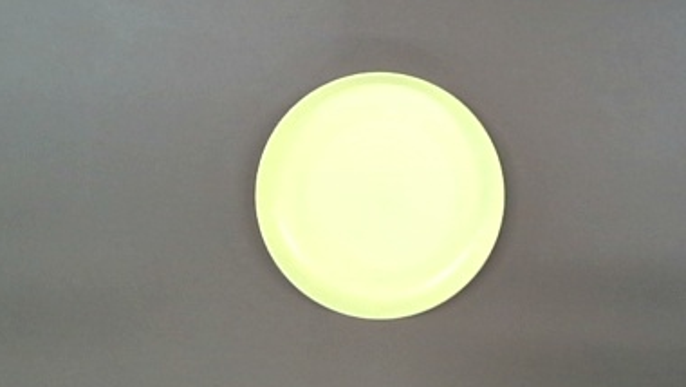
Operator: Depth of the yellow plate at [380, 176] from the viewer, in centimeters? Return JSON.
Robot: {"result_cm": 53}
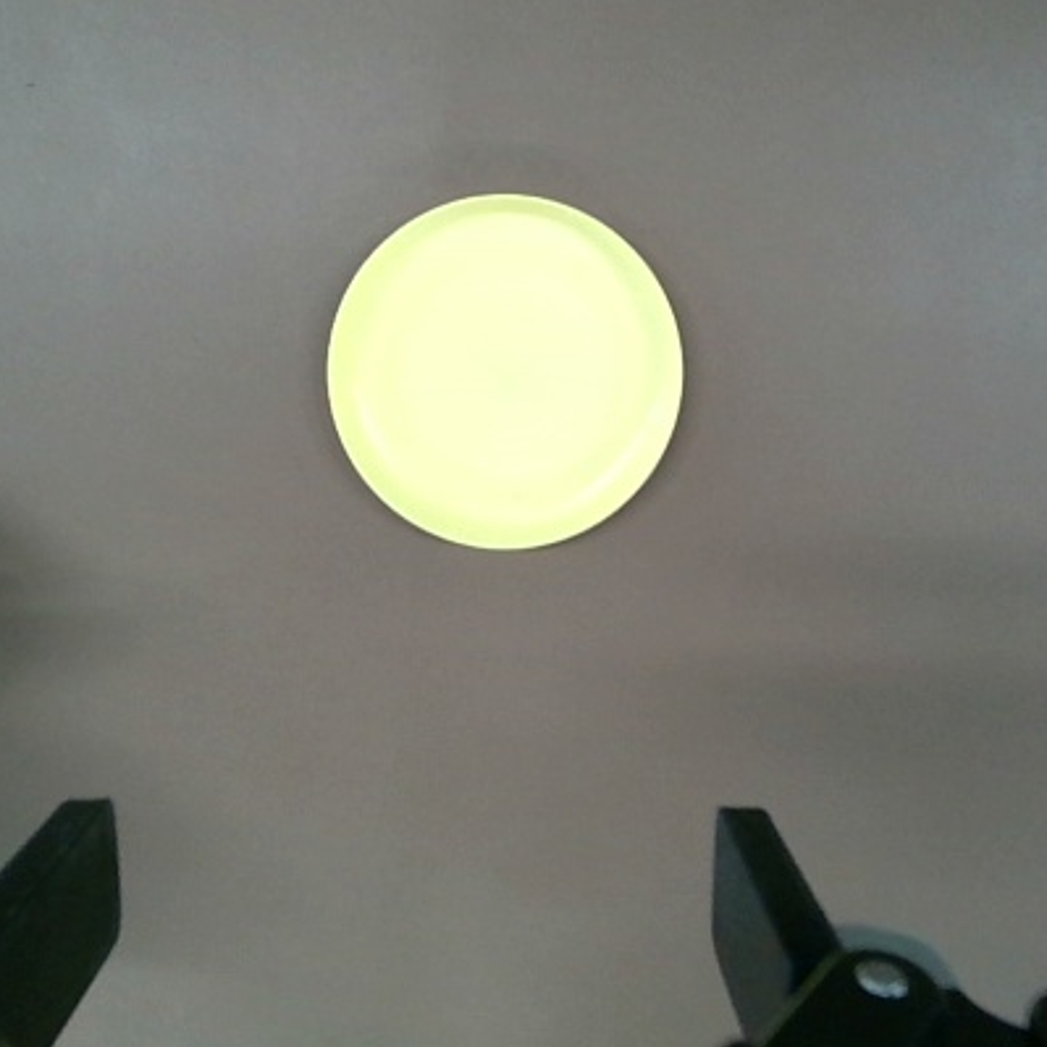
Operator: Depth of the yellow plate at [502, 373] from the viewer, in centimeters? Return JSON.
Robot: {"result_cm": 54}
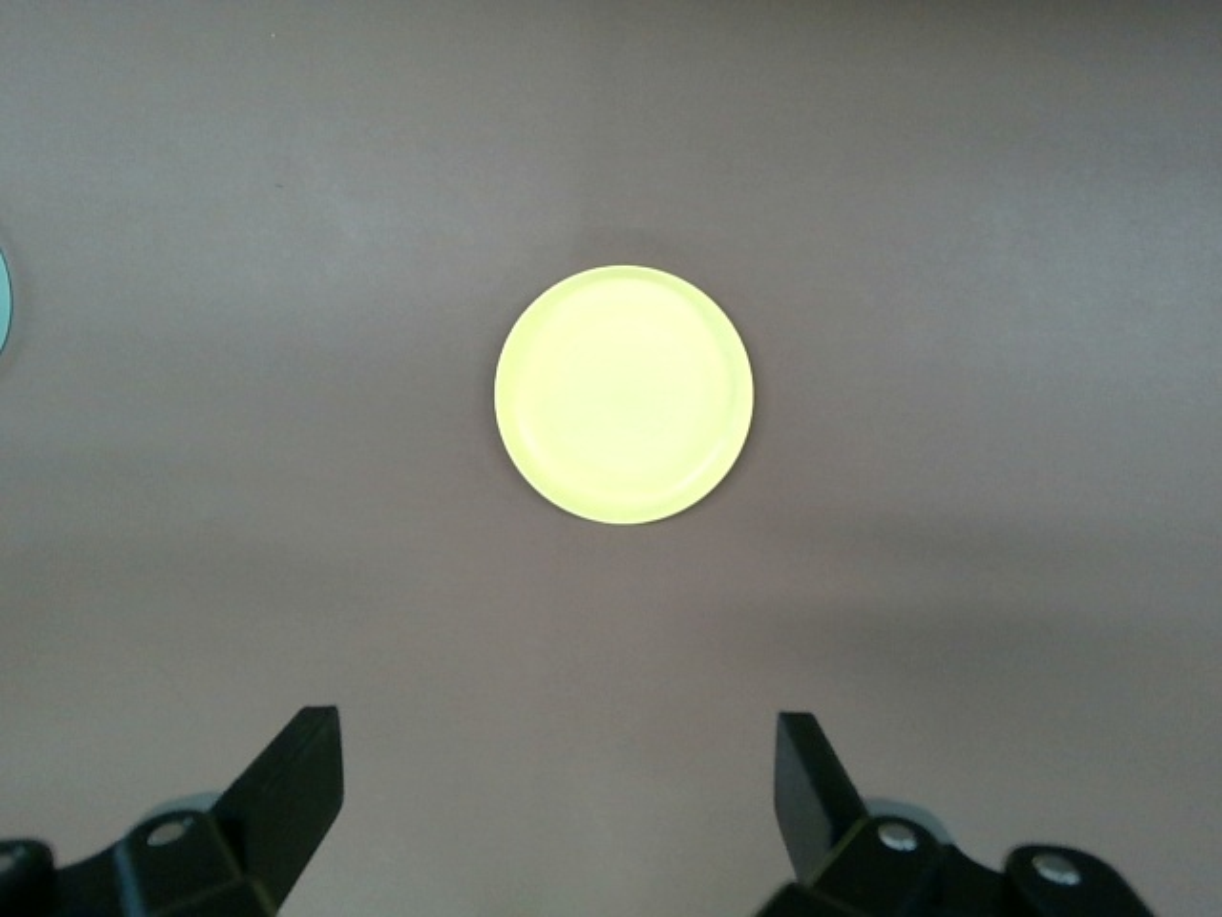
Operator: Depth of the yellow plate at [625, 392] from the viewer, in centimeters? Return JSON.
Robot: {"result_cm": 54}
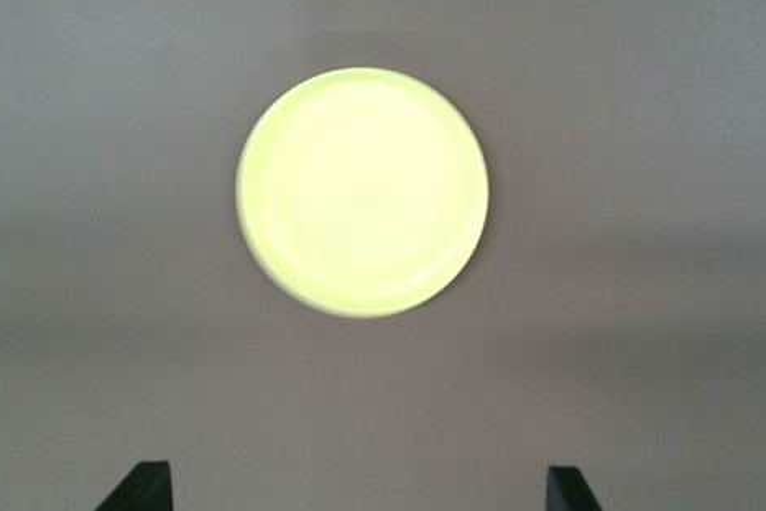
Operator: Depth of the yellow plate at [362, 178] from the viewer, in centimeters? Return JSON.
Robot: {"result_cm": 48}
